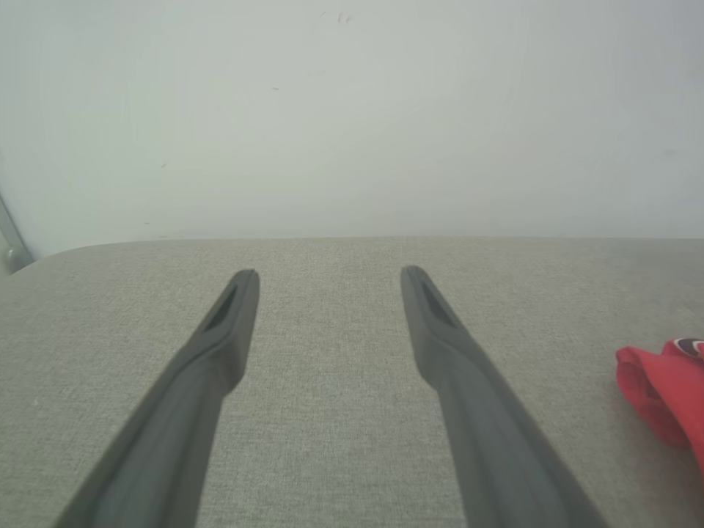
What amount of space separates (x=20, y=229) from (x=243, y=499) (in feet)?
2.691

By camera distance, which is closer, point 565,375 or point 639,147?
point 565,375

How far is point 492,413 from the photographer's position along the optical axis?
62 millimetres

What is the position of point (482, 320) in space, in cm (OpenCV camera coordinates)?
(11.0, 4.7, 30.1)

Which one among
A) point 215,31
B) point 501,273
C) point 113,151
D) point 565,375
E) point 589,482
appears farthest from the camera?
point 113,151

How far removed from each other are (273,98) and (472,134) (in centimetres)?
32.5

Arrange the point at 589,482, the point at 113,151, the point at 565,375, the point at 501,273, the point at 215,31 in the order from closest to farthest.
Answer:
the point at 589,482 → the point at 565,375 → the point at 501,273 → the point at 215,31 → the point at 113,151

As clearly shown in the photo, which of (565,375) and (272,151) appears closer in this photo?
(565,375)

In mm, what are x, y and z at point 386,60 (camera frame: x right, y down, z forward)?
(52, -306, 525)

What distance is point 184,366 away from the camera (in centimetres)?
7.2

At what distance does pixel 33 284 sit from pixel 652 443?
1.844 ft

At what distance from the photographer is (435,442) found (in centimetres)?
21.2

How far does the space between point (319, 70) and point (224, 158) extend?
0.217 meters

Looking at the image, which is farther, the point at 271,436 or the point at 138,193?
the point at 138,193

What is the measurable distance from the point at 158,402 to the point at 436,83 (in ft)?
1.925

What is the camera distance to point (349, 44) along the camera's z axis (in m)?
0.515

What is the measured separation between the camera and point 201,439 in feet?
0.219

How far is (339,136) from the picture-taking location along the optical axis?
58.3 cm

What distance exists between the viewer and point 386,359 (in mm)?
265

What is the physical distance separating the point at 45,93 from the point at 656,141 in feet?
3.342

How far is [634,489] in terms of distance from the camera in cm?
18.8

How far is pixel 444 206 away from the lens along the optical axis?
639 mm

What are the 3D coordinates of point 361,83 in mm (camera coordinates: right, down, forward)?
(16, -280, 542)
